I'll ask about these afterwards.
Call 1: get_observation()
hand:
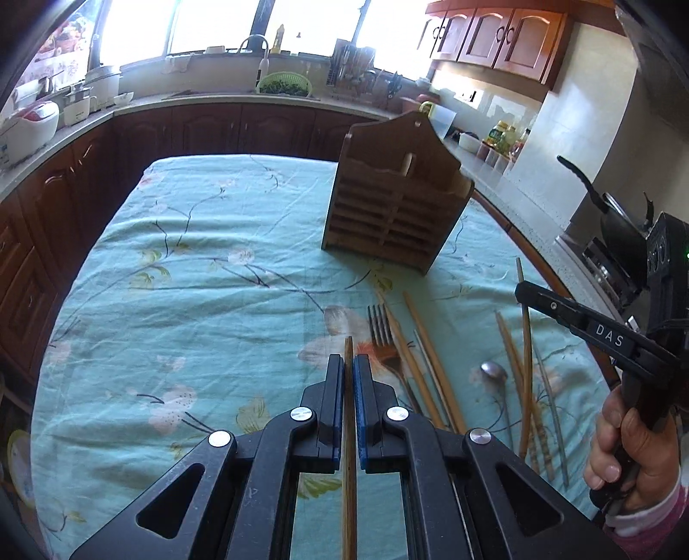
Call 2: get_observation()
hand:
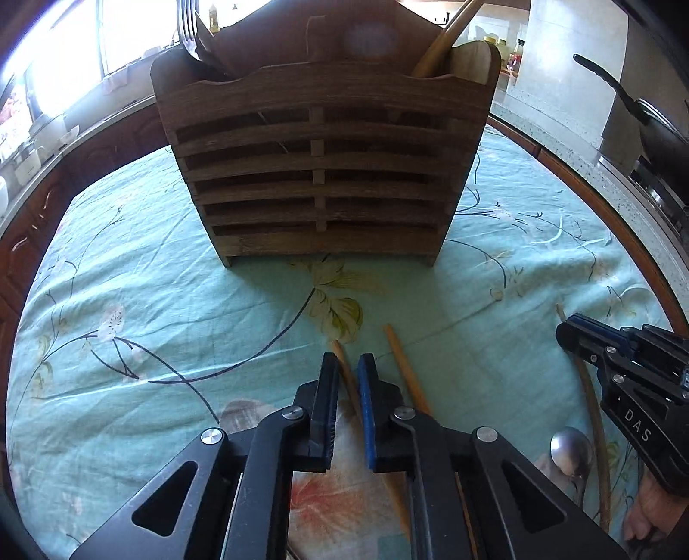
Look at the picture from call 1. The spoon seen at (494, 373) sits 11 inches from the camera.
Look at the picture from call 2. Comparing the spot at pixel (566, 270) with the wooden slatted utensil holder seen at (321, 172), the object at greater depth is the spot at pixel (566, 270).
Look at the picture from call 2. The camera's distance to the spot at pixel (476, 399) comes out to 5 inches.
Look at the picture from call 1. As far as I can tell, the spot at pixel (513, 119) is 40 inches from the camera.
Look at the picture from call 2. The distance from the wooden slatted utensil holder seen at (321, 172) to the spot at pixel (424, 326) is 4 inches.
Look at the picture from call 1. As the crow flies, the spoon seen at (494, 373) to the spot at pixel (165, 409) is 13 inches.
